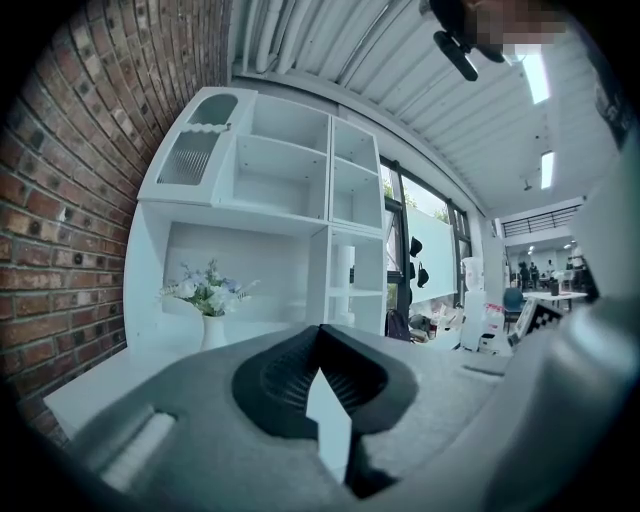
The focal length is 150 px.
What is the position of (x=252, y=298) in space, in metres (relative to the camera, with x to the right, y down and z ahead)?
(-0.330, 0.229, 0.694)

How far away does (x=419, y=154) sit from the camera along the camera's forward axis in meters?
1.62

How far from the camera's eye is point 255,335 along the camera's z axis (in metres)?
0.60

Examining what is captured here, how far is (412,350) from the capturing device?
66 mm

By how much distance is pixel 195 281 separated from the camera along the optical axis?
0.852ft

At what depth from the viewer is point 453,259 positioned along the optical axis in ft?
7.44

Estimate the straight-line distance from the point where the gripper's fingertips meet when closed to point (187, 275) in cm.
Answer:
33.4

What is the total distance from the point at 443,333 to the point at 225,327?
2.35m

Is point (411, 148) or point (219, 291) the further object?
point (411, 148)

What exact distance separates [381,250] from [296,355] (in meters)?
0.64

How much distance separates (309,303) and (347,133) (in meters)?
0.95

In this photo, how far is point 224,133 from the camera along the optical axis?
42.3cm

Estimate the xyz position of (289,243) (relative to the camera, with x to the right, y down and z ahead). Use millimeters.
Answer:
(-158, -46, 790)

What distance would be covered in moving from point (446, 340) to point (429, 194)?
2.29 m

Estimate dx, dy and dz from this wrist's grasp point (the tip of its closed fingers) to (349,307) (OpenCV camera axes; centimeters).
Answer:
(17.4, 28.1, 76.2)

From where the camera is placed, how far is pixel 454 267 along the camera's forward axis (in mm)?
2263

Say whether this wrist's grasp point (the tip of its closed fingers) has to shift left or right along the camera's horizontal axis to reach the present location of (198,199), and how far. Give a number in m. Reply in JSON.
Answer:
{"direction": "left", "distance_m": 0.382}

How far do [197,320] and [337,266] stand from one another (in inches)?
30.49

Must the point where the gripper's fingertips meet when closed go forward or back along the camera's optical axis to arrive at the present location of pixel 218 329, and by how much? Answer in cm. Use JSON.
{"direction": "forward", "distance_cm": 18.7}

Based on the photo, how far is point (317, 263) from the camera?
612 millimetres

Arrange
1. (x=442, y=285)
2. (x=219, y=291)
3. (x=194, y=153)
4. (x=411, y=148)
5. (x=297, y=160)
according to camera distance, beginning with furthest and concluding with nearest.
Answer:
(x=442, y=285), (x=411, y=148), (x=297, y=160), (x=194, y=153), (x=219, y=291)

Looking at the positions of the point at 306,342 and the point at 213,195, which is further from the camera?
the point at 213,195

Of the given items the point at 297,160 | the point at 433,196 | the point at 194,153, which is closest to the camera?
the point at 194,153

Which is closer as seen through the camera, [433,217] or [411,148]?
[411,148]

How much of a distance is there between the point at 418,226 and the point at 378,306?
5.742 ft

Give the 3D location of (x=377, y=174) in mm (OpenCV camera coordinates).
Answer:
(295, -395, 692)

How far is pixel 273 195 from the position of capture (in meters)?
0.73
